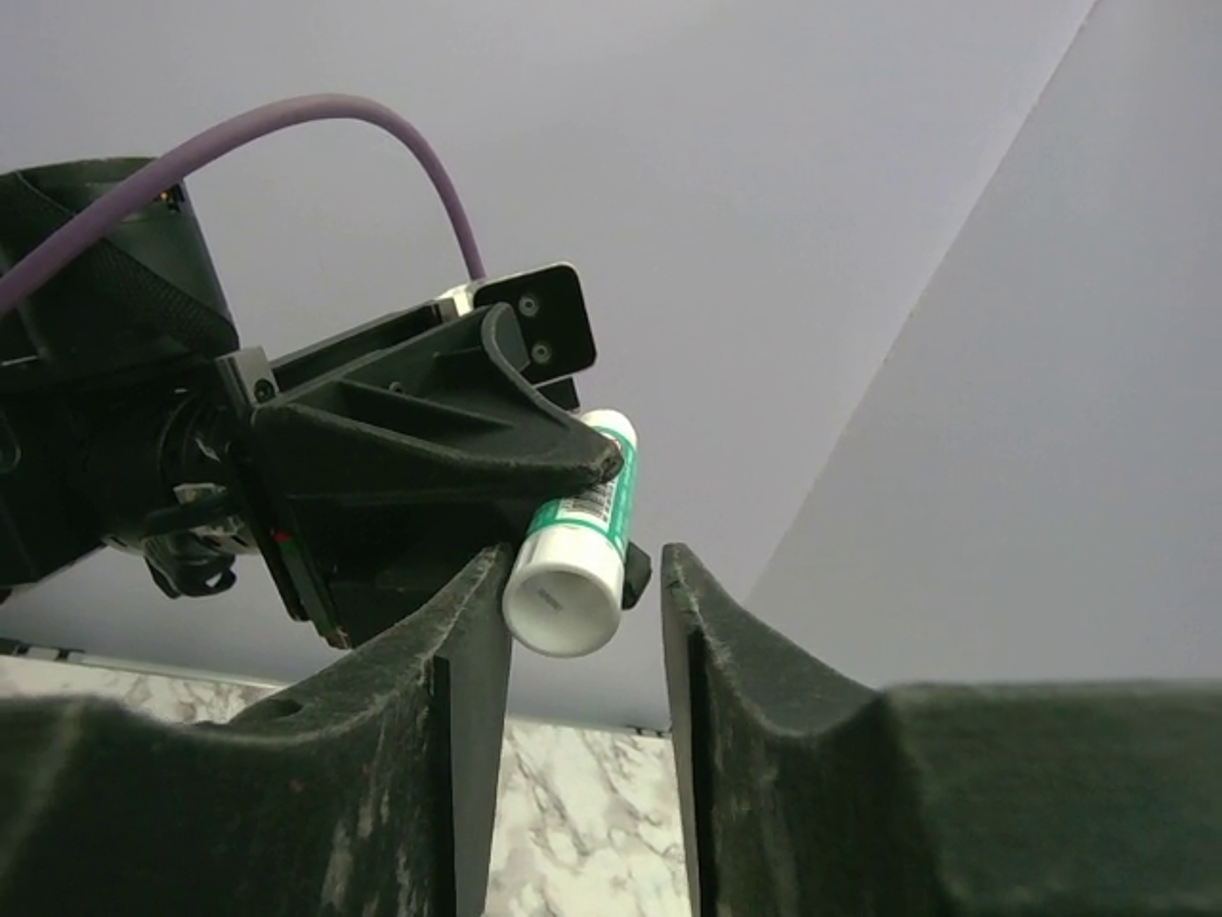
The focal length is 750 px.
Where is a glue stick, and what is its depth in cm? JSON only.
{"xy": [566, 581], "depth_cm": 12.4}
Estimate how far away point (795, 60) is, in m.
0.624
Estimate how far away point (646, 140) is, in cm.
62.1
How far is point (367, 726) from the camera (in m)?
0.067
